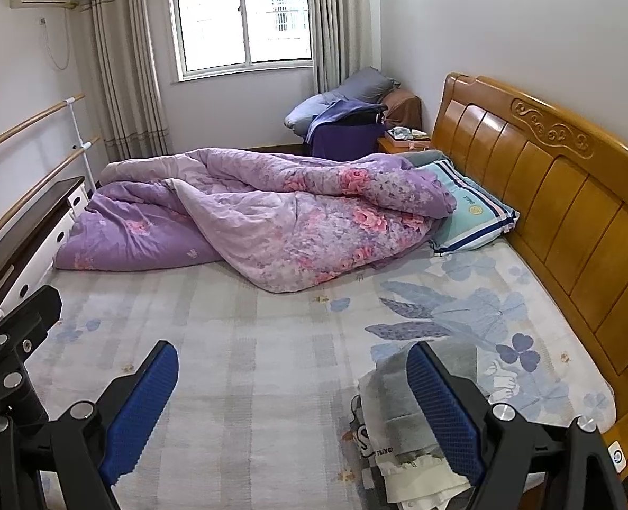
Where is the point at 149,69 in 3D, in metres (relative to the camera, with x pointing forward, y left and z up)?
(2.029, 1.265, 1.479)

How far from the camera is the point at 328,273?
0.835 m

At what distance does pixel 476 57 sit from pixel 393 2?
3.891 ft

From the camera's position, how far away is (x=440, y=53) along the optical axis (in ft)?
4.580

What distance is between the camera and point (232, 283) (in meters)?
0.856

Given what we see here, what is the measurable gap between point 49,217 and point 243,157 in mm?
1260

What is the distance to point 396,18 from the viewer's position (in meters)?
1.818

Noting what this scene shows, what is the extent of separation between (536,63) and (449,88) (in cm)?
56.4

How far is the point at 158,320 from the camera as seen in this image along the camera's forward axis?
2.426 feet

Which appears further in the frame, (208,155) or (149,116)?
(149,116)

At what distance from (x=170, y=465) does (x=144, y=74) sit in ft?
8.680

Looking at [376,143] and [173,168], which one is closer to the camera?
[173,168]

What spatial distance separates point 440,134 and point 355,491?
4.702 ft

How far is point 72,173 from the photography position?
72.85 inches

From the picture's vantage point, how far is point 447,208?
88.6 cm

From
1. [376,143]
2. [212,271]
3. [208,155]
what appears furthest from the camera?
[376,143]

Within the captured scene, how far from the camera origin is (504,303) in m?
0.761

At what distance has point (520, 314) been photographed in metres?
0.726

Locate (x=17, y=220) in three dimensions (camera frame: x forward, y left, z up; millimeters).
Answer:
(1320, 1730, 213)

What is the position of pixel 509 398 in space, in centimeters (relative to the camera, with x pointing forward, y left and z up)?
(55.4, -41.9, -29.9)

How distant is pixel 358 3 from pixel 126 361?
106.83 inches

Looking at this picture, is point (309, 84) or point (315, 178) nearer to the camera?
point (315, 178)

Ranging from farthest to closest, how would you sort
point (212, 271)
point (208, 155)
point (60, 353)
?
point (208, 155) > point (212, 271) > point (60, 353)
